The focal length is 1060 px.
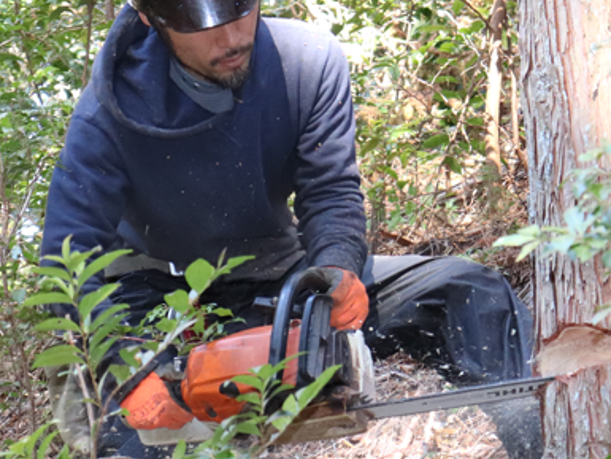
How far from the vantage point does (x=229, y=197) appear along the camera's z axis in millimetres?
4140

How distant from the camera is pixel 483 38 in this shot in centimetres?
640

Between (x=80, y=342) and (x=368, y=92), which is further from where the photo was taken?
(x=368, y=92)

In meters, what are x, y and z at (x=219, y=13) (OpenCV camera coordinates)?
(-0.29, -0.74, 3.72)

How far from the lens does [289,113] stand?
415cm

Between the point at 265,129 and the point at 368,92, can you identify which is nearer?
the point at 265,129

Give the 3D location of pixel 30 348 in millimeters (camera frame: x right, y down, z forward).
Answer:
(-1254, 550, 4934)

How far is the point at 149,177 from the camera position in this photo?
4.07 m

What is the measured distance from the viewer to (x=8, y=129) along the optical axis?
483 centimetres

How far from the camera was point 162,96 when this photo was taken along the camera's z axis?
404 centimetres

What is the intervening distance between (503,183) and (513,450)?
236 centimetres

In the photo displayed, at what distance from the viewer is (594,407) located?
10.4 feet

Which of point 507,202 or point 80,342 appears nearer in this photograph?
point 80,342

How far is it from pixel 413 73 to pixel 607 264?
480 centimetres

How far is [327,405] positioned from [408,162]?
365 cm

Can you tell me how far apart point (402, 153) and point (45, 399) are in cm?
262

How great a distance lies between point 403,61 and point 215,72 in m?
3.01

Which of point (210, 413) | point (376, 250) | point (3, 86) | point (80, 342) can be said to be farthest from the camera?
point (376, 250)

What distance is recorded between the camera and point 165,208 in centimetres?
413

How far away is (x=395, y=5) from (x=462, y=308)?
10.0ft

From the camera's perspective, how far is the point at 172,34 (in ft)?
13.0

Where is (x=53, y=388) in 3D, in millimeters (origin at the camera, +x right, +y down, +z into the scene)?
(-893, 566, 3806)

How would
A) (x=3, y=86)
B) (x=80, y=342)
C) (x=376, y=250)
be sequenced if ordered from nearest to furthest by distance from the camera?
(x=80, y=342) < (x=3, y=86) < (x=376, y=250)
